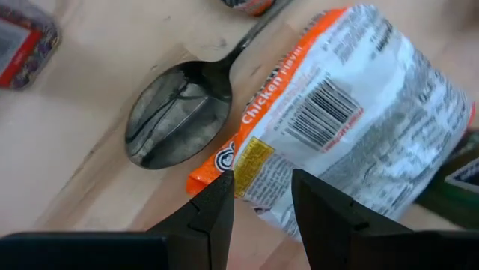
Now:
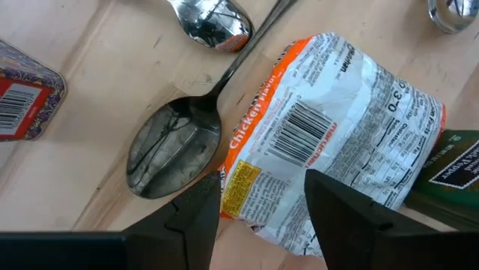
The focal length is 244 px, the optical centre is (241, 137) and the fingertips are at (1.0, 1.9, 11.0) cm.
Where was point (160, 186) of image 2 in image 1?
[161, 157]
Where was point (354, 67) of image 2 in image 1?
[391, 48]
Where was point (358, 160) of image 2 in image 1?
[378, 151]
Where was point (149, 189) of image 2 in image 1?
[149, 159]
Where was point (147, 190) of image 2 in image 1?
[147, 160]
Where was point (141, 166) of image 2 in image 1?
[141, 135]
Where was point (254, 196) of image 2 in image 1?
[264, 178]
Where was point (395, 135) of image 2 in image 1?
[420, 128]
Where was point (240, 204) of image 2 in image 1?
[247, 184]
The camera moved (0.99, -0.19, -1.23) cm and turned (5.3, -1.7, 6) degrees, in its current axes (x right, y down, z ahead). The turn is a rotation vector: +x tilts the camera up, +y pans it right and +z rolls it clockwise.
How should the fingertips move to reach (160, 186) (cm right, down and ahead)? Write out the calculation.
Match in image 1: (161, 157)
Lens distortion: small
Without the rotation = (161, 157) rotated by (-5.3, 1.7, -6) degrees = (172, 188)
Disparity in x = 172 - 160 = 12 px
Pixels from centre = 172 - 241 = -69 px
Depth = (focal length * move right - pixels from centre * move ahead) / disparity = (244 * 0.99 - (-69) * (-1.23)) / 12 = (241.56 - 84.87) / 12 = 156.69 / 12 = 13.1 cm
Right of the camera = (x - centre x) * depth / focal length = (160 - 241) * 13.1 / 244 = -4.3 cm
Down from the camera = (y - centre y) * depth / focal length = (186 - 137) * 13.1 / 244 = 2.6 cm
From the fingertips = (right, down, depth) - fingertips = (-4.3, 2.6, 13.1) - (1.0, 1.9, 11.0) = (-5.3, 0.7, 2.1) cm
Would closing now pinch that exact spot? no
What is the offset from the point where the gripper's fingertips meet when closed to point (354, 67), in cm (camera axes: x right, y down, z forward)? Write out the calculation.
Match in image 1: (391, 48)
Lens distortion: small
Without the rotation = (391, 48) rotated by (-5.3, 1.7, -6) degrees = (387, 56)
Disparity in x = 387 - 354 = 33 px
Pixels from centre = 387 - 241 = 146 px
Depth = (focal length * move right - pixels from centre * move ahead) / disparity = (244 * 0.99 - 146 * (-1.23)) / 33 = (241.56 - (-179.58)) / 33 = 421.14 / 33 = 12.8 cm
Right of the camera = (x - centre x) * depth / focal length = (354 - 241) * 12.8 / 244 = 5.9 cm
Down from the camera = (y - centre y) * depth / focal length = (67 - 137) * 12.8 / 244 = -3.7 cm
From the fingertips = (right, down, depth) - fingertips = (5.9, -3.7, 12.8) - (1.0, 1.9, 11.0) = (4.9, -5.6, 1.8) cm
Would closing now pinch that exact spot? no
